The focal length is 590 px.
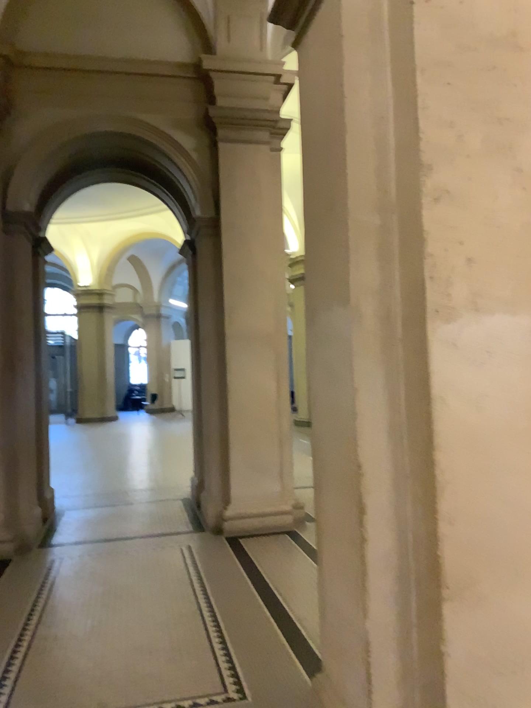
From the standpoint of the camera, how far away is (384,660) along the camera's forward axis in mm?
2027

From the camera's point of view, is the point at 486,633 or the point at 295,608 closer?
the point at 486,633

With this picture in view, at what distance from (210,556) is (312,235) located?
3.42m

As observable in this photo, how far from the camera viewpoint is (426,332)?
77.0 inches

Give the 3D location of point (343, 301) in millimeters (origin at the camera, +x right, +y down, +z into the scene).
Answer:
(304, -173, 2277)

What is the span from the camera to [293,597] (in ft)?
13.2

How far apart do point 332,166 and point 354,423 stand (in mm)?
995

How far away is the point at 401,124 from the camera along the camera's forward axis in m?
2.01

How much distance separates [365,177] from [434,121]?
0.95 ft

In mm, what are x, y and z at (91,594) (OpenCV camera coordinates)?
(-1215, 1744, 4137)

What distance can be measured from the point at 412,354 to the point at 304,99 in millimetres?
1102

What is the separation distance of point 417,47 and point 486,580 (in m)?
1.79

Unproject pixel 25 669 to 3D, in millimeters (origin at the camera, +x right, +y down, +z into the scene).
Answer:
(-1282, 1730, 3156)

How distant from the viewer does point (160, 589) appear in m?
4.22

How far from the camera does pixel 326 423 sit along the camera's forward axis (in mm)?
2344

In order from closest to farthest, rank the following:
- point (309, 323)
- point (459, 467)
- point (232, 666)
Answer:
1. point (459, 467)
2. point (309, 323)
3. point (232, 666)

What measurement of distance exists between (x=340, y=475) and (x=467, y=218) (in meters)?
1.03

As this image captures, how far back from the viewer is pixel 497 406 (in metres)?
1.99

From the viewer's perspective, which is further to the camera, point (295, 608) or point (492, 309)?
point (295, 608)

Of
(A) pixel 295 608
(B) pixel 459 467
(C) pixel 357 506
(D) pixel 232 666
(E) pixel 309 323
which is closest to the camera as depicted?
(B) pixel 459 467

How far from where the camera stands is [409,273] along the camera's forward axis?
79.6 inches

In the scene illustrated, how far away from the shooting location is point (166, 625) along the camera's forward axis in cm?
365
